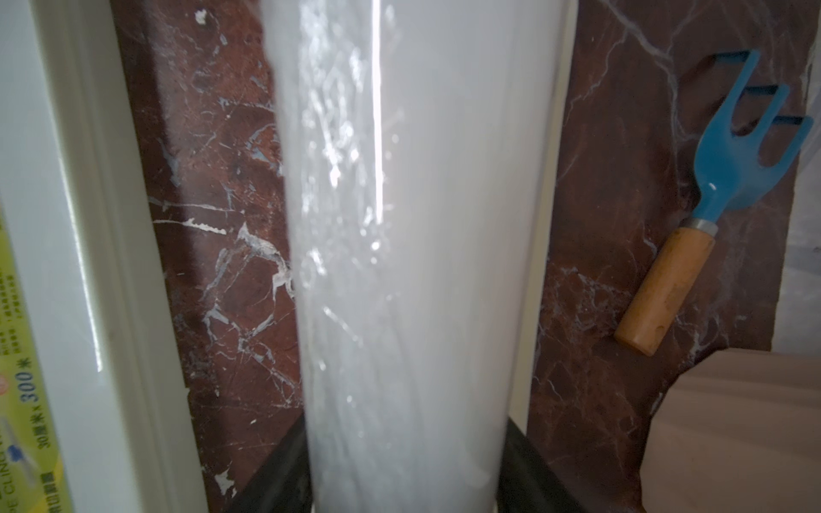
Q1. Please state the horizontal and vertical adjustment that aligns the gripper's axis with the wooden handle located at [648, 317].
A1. 153 mm right / 23 mm down

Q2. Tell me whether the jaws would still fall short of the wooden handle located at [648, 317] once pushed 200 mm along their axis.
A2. No

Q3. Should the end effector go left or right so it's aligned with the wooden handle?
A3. Right

